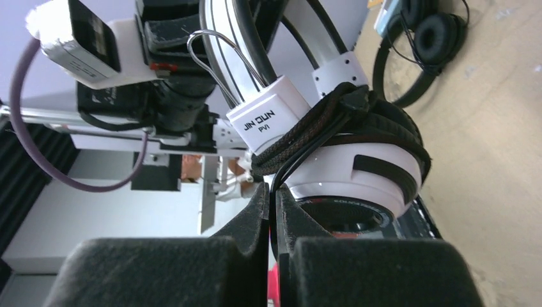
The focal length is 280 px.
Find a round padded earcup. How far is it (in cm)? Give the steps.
Location: (435, 35)
Opposite edges: (414, 38), (456, 38)
Apparent size = 456 - 414 = 42 px
Physical size: about 5.9 cm
Depth = focal length * physical size / apparent size = 280 * 5.9 / 42 = 39.3 cm
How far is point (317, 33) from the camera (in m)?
0.250
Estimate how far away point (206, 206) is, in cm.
136.2
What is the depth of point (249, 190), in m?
1.960
